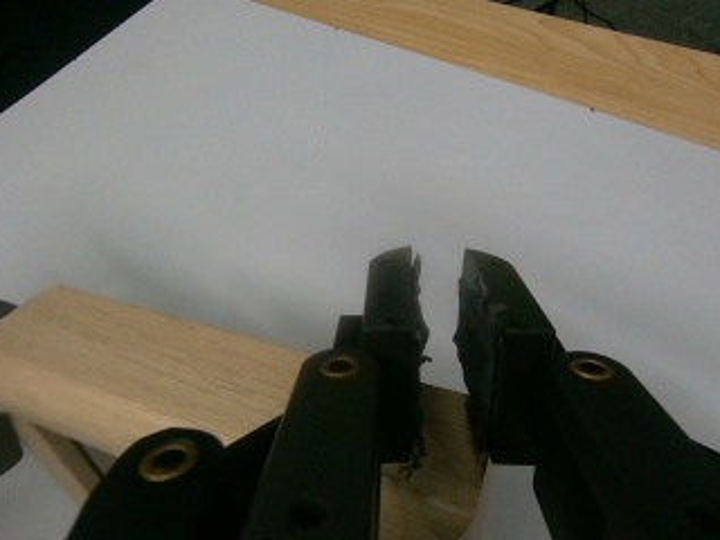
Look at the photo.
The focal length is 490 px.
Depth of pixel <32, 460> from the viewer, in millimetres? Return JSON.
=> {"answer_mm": 237}
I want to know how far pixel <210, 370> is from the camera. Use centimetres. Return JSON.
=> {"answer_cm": 9.4}
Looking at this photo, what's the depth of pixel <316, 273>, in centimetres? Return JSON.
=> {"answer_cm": 25.4}
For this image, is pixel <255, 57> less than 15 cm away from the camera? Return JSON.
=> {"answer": false}
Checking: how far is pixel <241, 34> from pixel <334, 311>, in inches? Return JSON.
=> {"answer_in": 10.7}
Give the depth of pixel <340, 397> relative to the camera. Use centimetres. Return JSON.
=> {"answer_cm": 6.6}
